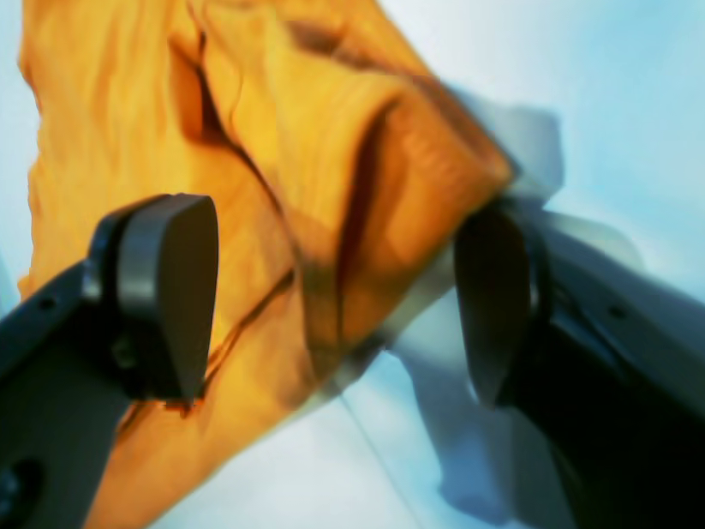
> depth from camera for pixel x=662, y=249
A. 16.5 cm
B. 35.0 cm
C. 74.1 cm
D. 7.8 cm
D
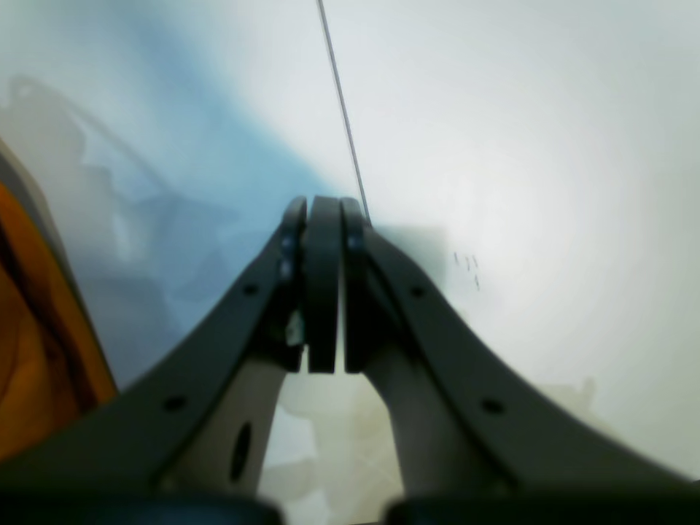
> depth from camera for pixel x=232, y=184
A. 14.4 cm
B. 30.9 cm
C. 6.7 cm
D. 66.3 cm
A
